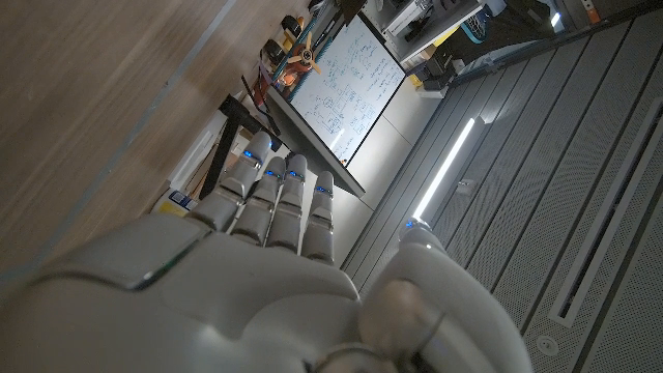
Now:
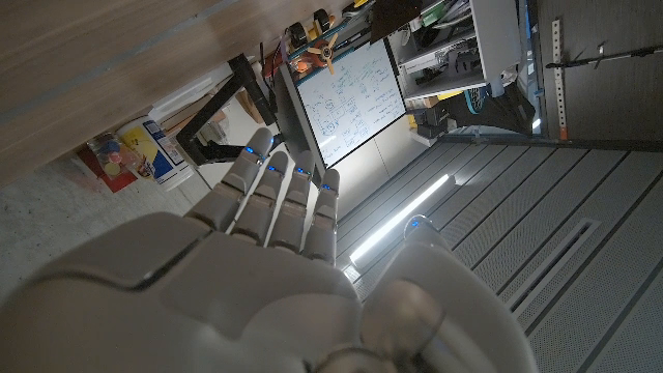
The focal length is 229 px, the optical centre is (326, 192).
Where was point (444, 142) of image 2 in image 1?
[457, 86]
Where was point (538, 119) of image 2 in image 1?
[555, 14]
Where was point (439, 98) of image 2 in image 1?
[436, 45]
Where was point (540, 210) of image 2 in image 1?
[595, 112]
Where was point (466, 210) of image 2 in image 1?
[507, 146]
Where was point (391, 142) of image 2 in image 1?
[401, 111]
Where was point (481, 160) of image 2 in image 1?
[504, 87]
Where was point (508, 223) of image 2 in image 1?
[561, 140]
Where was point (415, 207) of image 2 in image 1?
[450, 165]
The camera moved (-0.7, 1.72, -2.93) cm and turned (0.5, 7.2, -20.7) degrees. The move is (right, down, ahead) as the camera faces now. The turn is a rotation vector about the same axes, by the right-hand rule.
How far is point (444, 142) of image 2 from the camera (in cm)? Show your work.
Match in image 1: (457, 86)
Lens distortion: small, but non-square pixels can throw off triangulation
Depth ≈ 313.5 cm
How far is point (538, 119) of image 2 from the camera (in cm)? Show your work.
Match in image 1: (555, 14)
Lens distortion: small, but non-square pixels can throw off triangulation
Depth ≈ 213.6 cm
